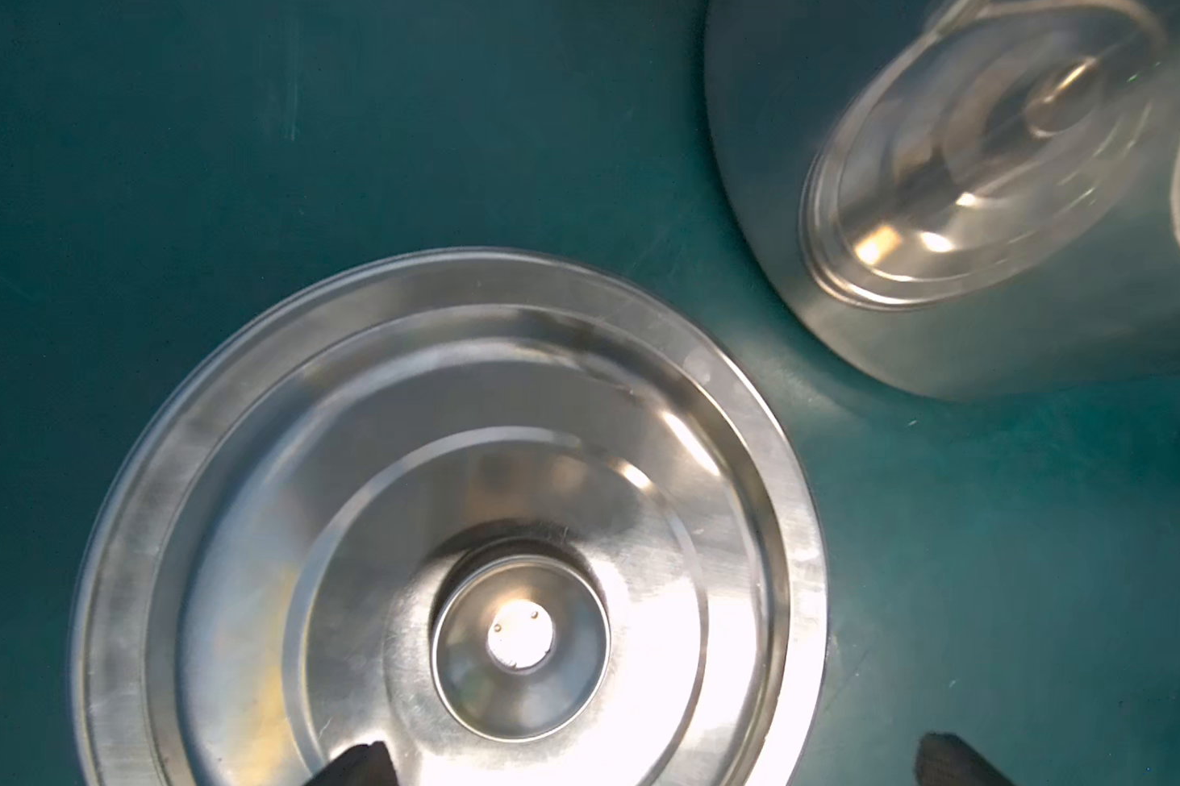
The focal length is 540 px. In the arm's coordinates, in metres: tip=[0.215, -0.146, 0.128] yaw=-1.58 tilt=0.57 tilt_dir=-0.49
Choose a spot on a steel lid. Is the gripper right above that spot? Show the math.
Steel lid: at (458, 534)
Where the gripper would land: (577, 575)
Offset right in the image ≈ -0.041 m
Offset up in the image ≈ 0.015 m
Image right, in the arm's axes = (cos(yaw), sin(yaw)) = (cos(-1.58), sin(-1.58)) = (-0.009, -1.000)
Image up, in the arm's axes = (-sin(yaw), cos(yaw)) = (1.000, -0.009)
Move = offset right · image right + offset up · image up = -0.041 · (-0.009, -1.000) + 0.015 · (1.000, -0.009) = (0.015, 0.041) m
New position = tip + move = (0.215, -0.146) + (0.015, 0.041) = (0.230, -0.105) m
Length of the move = √(0.015² + 0.041²) = 0.044 m
Lined up (within 0.02 m)? 0.044 ≥ 0.02, so no
